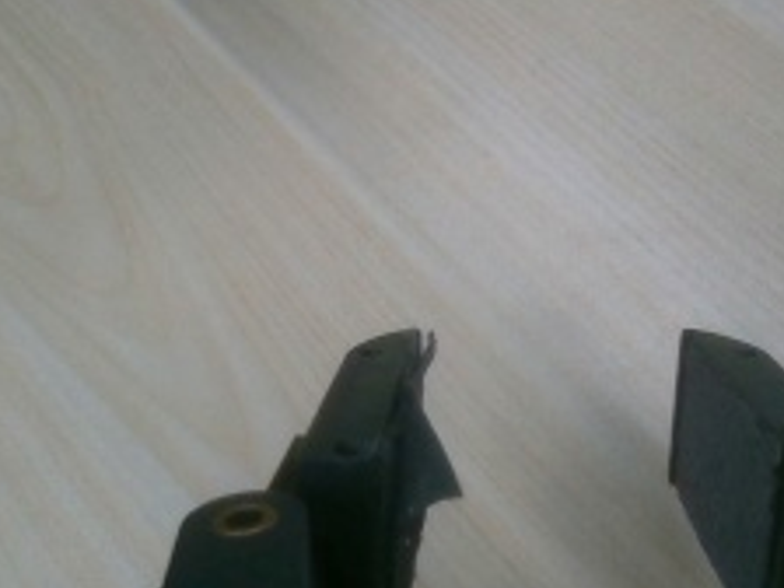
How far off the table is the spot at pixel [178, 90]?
0 mm

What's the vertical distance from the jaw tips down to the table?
27 mm

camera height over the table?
137 mm

